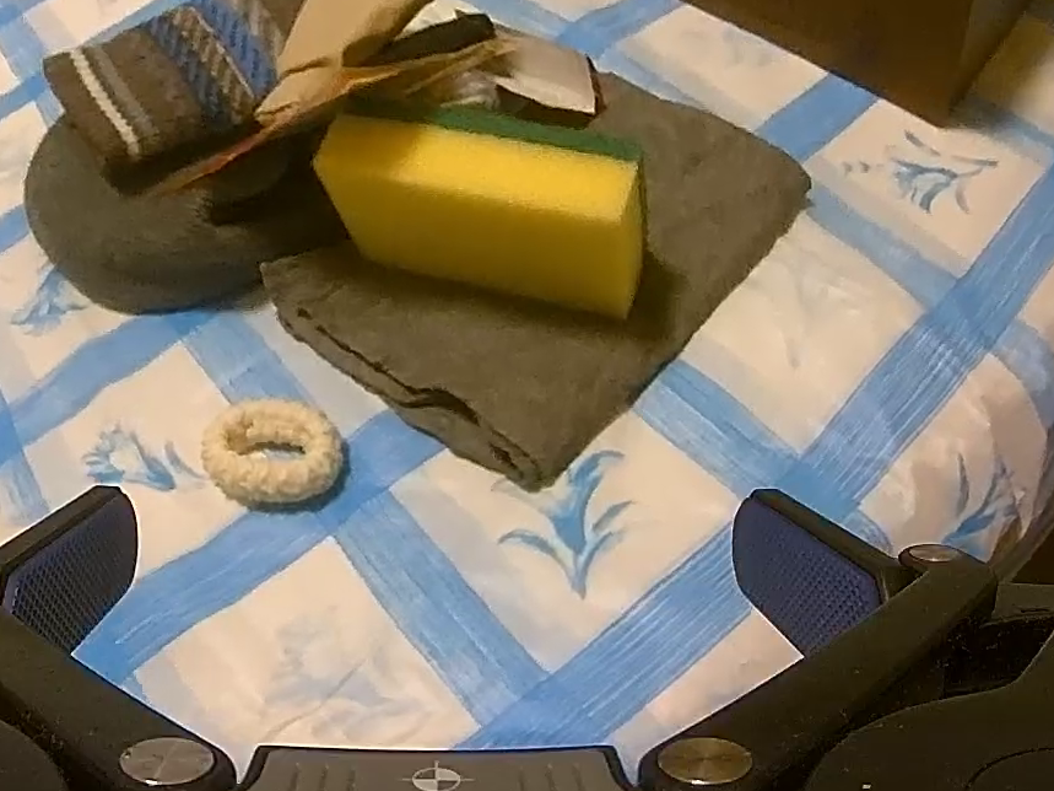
Were the photo reflected across its horizontal midline, where would the smaller cloth @ (x=174, y=82) end up, left or right?
Answer:
left
Compared with the spot now at the image centre, does the smaller cloth @ (x=174, y=82) slip out of the picture later or earlier when the camera turns left?
Answer:
later
